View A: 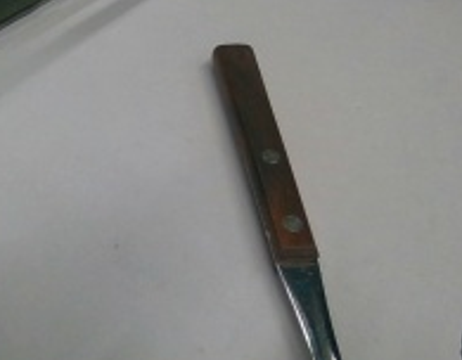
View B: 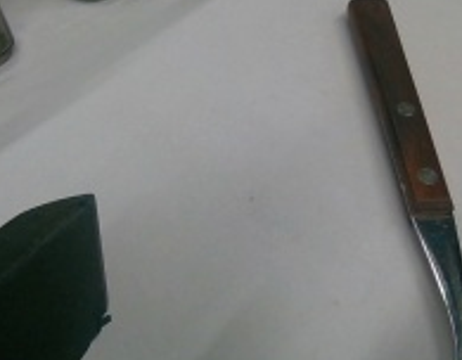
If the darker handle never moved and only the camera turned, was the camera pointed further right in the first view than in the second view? Yes
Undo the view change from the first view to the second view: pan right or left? Right
